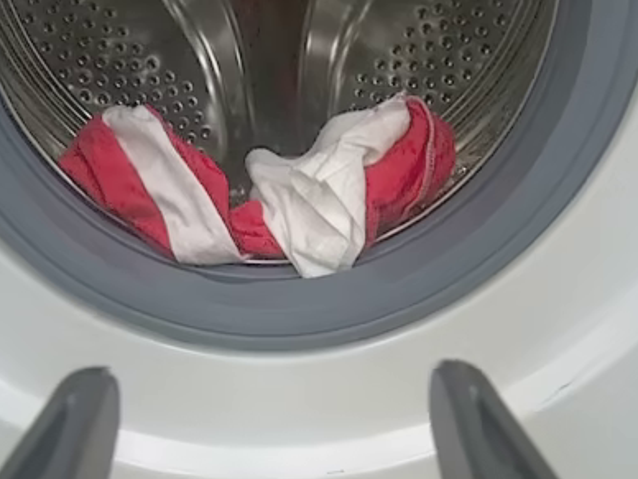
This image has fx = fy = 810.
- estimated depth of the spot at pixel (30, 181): 400mm.
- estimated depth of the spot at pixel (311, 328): 427mm.
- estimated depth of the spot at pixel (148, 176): 456mm.
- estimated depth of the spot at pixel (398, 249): 448mm.
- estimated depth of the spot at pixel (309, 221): 471mm.
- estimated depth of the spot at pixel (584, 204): 404mm.
